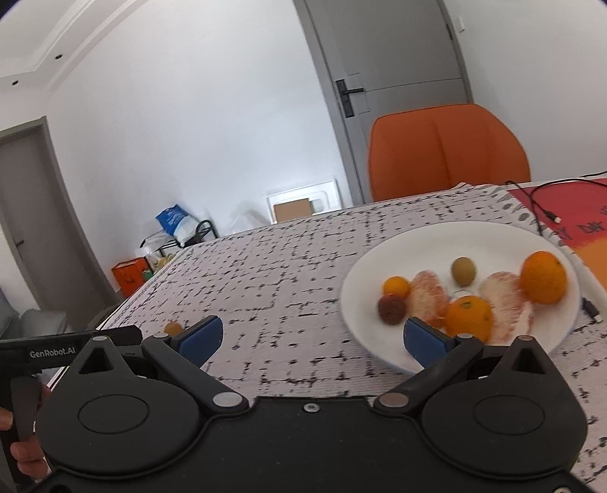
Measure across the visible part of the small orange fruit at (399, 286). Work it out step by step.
Real span ≈ 2.5 cm
Endpoints: (383, 283), (410, 289)
Span in pixels = √((410 - 383)² + (289 - 283)²) = 28 px
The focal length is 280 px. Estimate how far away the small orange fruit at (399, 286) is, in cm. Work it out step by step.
Distance from the camera = focal length · real span / span in pixels = 280 · 2.5 / 28 = 25.0 cm
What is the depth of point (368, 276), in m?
0.262
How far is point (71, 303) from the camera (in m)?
1.855
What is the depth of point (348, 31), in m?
1.272
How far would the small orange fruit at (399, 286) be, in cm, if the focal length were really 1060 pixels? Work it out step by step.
Distance from the camera = focal length · real span / span in pixels = 1060 · 2.5 / 28 = 94.6 cm
